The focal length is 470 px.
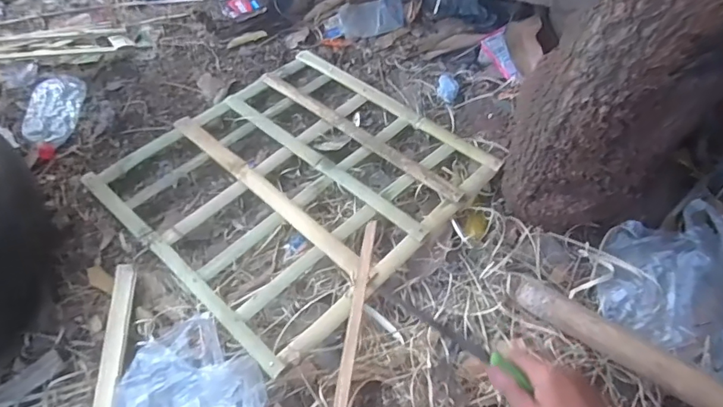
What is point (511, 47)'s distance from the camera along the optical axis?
3.104 feet

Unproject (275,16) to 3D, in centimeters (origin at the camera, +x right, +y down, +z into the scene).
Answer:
(-20.0, -43.3, 108.5)

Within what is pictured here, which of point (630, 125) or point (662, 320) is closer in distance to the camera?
point (630, 125)

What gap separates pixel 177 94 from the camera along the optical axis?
3.228 feet

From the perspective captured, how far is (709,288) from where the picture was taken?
2.130 ft

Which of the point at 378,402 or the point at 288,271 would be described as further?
the point at 288,271

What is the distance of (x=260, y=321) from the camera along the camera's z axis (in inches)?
27.14

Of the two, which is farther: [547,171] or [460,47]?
[460,47]

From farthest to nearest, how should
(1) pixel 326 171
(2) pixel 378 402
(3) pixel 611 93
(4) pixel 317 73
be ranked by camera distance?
(4) pixel 317 73 > (1) pixel 326 171 > (2) pixel 378 402 > (3) pixel 611 93

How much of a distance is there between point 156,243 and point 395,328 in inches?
15.45

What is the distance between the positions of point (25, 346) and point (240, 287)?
0.303 metres

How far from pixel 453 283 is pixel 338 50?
24.58 inches

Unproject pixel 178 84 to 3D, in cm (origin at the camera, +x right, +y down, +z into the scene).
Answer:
(-39.3, -25.4, 99.9)

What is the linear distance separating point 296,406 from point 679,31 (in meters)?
0.613

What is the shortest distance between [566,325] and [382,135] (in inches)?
17.23

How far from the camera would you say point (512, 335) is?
0.659 m

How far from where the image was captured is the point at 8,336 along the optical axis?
644 millimetres

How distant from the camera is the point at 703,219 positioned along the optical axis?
0.684 m

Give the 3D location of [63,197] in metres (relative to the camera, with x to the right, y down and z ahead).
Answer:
(-0.518, -0.011, 0.812)

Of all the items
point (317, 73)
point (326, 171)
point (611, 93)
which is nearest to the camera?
point (611, 93)

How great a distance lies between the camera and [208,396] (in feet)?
1.929

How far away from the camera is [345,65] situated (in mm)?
1023

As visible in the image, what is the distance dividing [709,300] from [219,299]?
68.7cm
